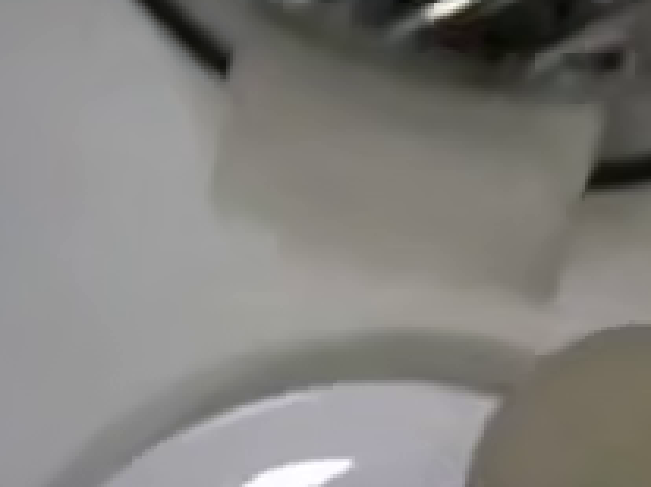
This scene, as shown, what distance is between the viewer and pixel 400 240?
0.809 ft

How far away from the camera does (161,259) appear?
447mm

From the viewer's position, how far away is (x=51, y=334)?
0.443m

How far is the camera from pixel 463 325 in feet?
1.397

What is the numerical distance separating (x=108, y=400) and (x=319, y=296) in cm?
8.8

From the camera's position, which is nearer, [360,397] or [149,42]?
[360,397]

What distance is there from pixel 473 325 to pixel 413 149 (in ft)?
0.631

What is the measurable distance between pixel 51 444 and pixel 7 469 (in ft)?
0.057

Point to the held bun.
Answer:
[643, 472]

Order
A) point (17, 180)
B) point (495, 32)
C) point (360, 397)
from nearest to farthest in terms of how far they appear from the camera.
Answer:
point (495, 32)
point (360, 397)
point (17, 180)

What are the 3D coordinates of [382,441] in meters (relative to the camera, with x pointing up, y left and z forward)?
(-0.076, -0.022, 0.403)

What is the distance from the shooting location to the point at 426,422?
40.2 cm

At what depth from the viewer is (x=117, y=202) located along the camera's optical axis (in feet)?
1.494

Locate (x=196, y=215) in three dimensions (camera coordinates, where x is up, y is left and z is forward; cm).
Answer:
(1.1, 4.9, 45.1)

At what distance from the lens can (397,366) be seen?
0.424 meters

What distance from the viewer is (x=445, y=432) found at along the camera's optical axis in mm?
401

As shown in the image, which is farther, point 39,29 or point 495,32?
point 39,29

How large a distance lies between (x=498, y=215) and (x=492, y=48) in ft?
0.261
